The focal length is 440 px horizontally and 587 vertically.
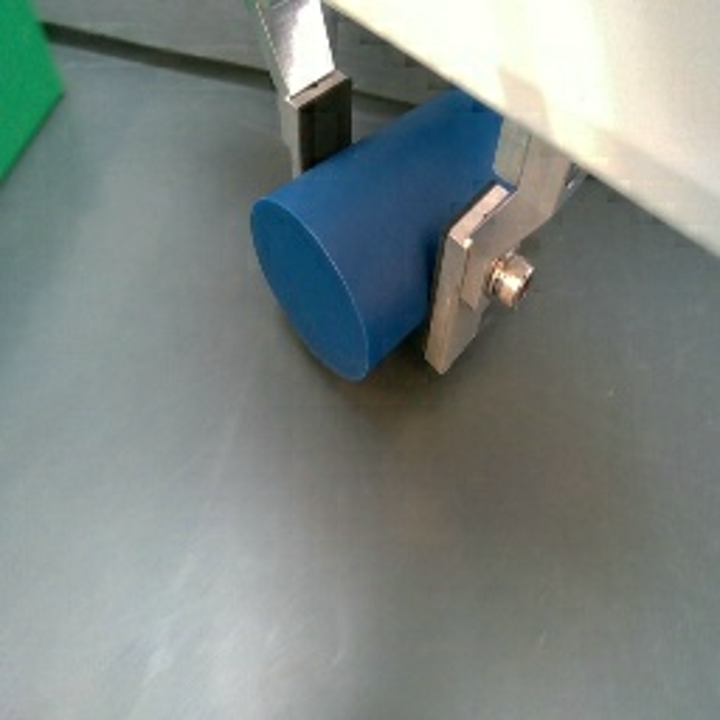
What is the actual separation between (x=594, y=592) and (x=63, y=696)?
0.431 feet

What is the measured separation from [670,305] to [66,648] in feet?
0.69

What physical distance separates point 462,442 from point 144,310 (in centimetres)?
11.3

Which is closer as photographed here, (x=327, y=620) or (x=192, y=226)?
(x=327, y=620)

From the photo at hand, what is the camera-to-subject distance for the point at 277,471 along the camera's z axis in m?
0.13

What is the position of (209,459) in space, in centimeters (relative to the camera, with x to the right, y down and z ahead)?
(-4.1, 2.1, 12.8)

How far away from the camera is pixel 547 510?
0.12 m

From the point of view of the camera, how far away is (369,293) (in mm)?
114

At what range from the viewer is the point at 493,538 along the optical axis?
12.1cm

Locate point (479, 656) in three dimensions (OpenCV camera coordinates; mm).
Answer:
(31, 54, 107)

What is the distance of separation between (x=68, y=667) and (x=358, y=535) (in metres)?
0.07

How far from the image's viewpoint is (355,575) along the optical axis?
11.5 centimetres

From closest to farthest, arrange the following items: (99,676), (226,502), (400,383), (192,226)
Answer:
(99,676) < (226,502) < (400,383) < (192,226)

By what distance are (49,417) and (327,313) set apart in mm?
88

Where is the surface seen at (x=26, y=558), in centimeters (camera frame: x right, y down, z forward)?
(-8.4, 3.8, 11.3)

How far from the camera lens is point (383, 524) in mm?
122

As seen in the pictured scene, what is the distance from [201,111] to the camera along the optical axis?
0.21 meters

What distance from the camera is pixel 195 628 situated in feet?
0.35

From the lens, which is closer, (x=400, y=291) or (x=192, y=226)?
(x=400, y=291)

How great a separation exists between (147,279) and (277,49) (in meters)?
0.08

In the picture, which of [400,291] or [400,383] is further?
[400,383]

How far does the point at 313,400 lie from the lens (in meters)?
0.14

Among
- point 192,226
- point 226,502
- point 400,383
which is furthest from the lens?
point 192,226
